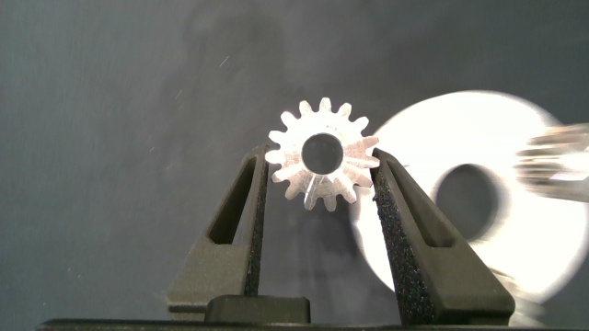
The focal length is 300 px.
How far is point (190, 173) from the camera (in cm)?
19.2
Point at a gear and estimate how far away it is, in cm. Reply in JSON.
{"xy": [324, 122], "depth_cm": 10.8}
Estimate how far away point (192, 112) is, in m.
0.193
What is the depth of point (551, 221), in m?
0.183
